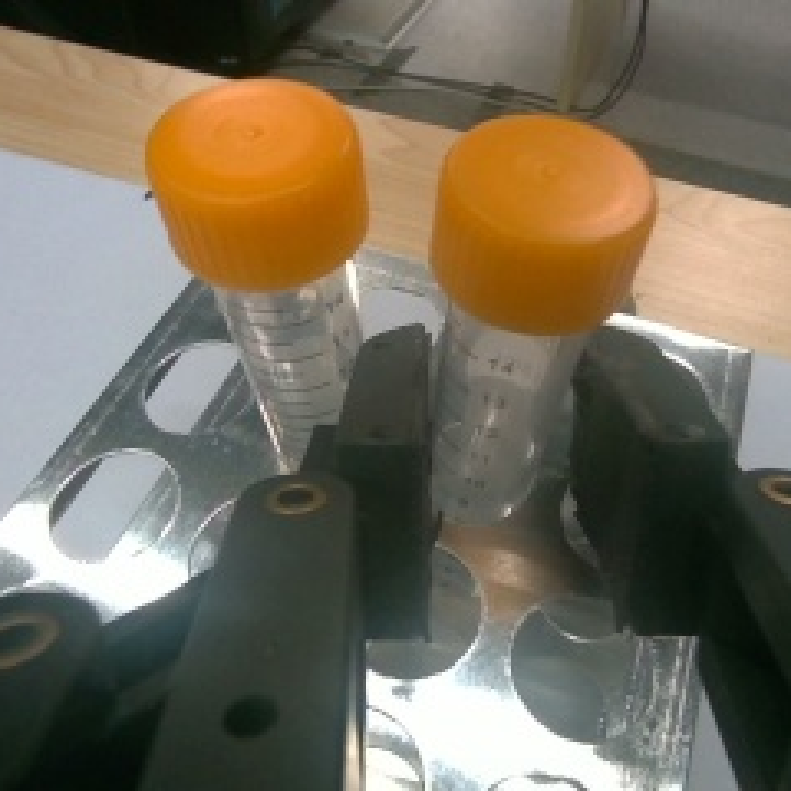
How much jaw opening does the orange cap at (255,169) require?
1.9 cm
